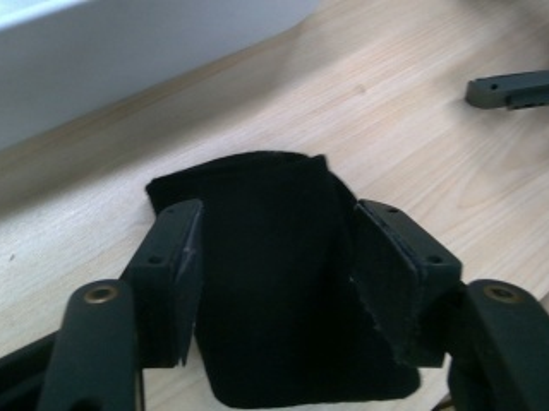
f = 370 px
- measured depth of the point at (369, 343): 16 centimetres
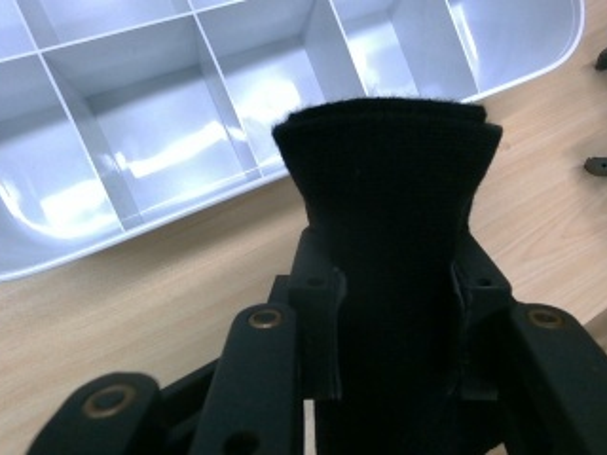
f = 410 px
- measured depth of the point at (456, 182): 8 centimetres
